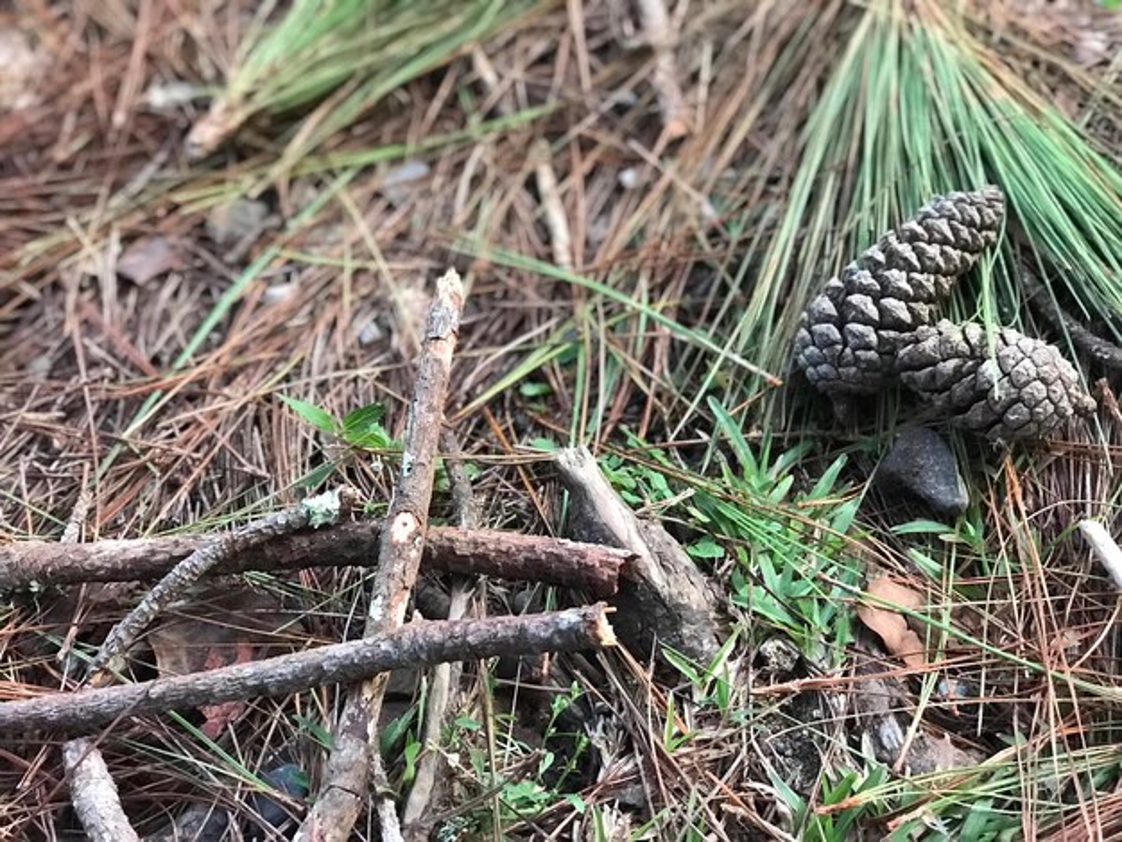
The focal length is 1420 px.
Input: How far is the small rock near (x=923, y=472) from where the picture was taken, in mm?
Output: Roughly 483 mm.
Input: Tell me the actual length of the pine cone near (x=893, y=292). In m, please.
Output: 0.092 m, roughly.
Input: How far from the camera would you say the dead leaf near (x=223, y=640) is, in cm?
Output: The camera is 47.7 cm from the dead leaf near (x=223, y=640).
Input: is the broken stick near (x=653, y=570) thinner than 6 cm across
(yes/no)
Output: Yes
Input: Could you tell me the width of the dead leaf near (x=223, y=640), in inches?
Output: Roughly 1.6 in.
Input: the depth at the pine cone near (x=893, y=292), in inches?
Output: Around 19.2 in.
